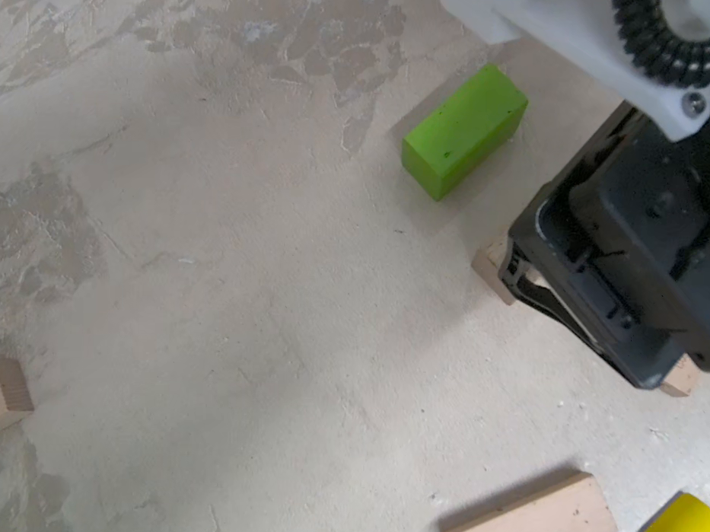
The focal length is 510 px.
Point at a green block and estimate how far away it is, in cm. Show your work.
Location: (477, 118)
Endpoints: (441, 105), (486, 155)
Span in pixels = sqrt((486 - 441)^2 + (155 - 105)^2) = 67 px
Actual span: about 3.4 cm
Depth = focal length * actual span / span in pixels = 510 * 3.4 / 67 = 25.9 cm
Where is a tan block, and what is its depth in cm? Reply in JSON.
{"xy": [558, 520], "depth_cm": 23.0}
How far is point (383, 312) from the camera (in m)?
0.270
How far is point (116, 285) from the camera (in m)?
0.283
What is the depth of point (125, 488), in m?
0.259
